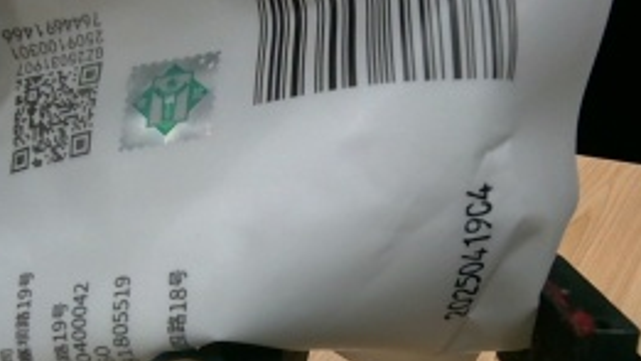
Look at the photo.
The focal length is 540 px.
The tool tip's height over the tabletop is 104 mm.
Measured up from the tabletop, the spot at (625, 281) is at 0 mm.
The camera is 175 mm above the tabletop.
